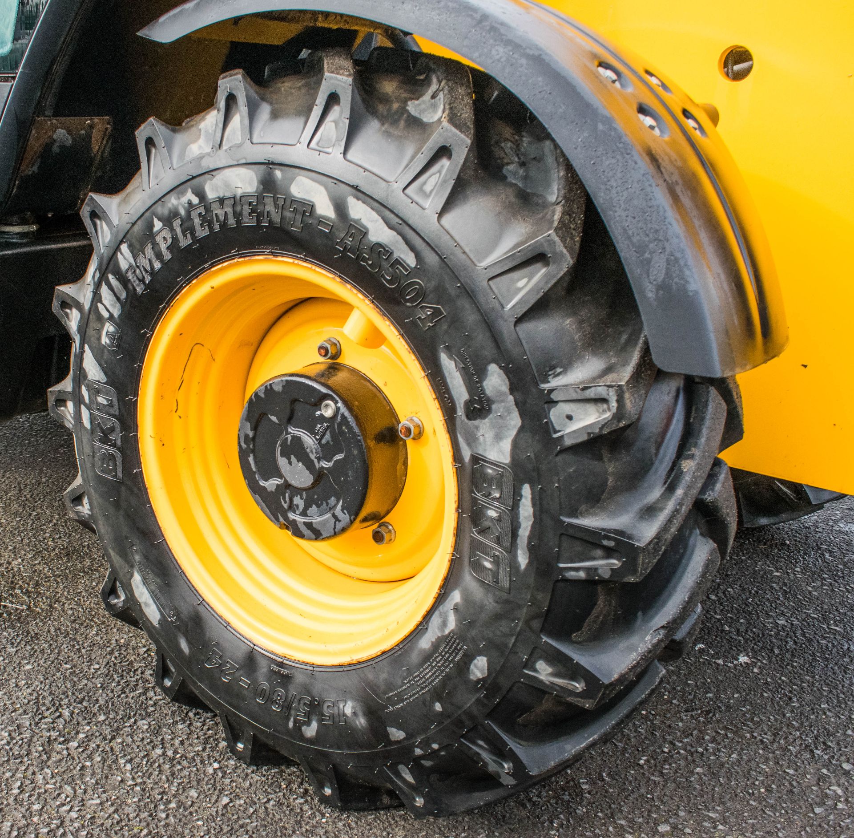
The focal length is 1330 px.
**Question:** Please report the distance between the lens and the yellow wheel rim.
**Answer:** 234 centimetres

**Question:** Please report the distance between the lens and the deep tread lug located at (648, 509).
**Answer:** 182 centimetres

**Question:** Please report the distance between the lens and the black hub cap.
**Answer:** 206 centimetres

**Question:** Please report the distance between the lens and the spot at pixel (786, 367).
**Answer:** 215 centimetres

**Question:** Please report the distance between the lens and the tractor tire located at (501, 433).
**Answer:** 183 centimetres

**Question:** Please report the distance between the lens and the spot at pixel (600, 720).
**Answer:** 197 centimetres

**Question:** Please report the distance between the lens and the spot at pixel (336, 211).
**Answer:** 189 centimetres

